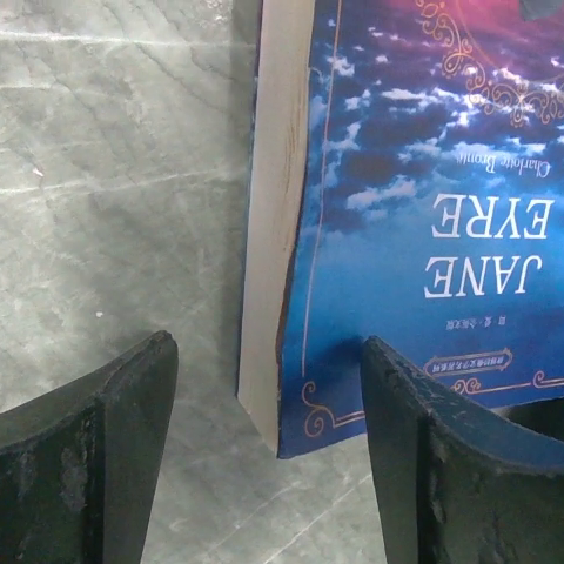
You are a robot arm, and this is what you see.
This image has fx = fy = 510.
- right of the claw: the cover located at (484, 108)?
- yes
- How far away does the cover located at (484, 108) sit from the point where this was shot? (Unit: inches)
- Maybe 5.8 in.
